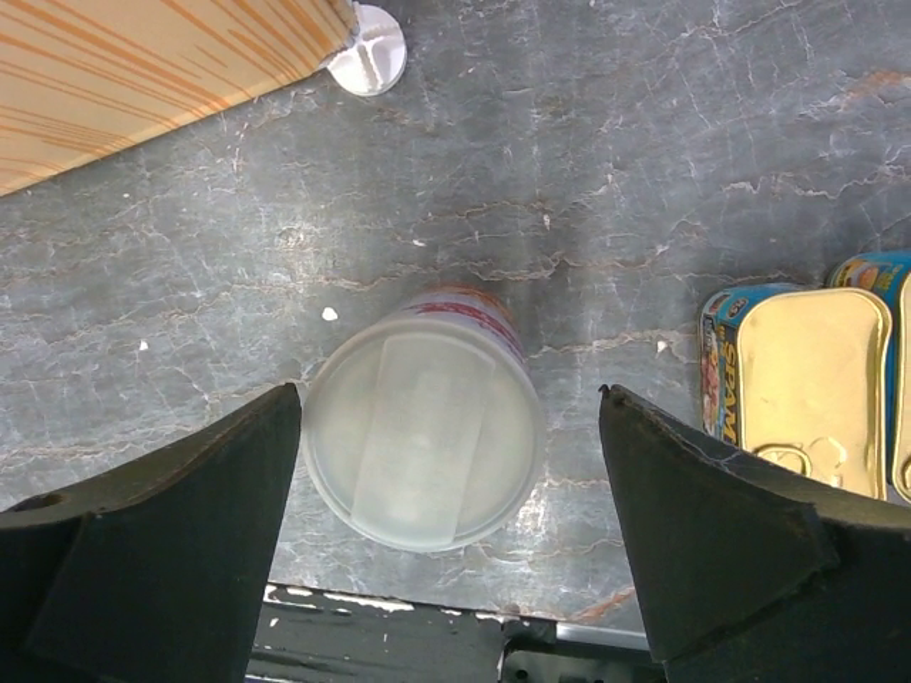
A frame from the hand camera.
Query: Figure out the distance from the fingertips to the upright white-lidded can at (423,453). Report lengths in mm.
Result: 14 mm
